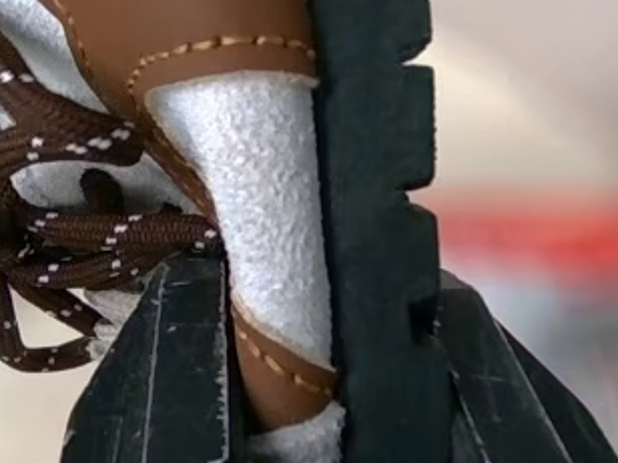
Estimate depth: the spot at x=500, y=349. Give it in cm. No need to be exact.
8
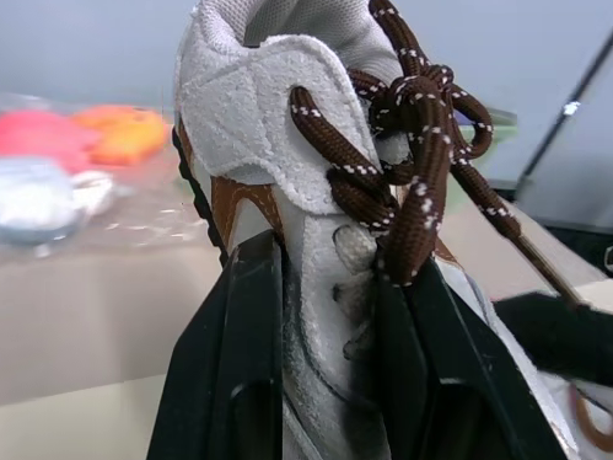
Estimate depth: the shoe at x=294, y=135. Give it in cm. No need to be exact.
8
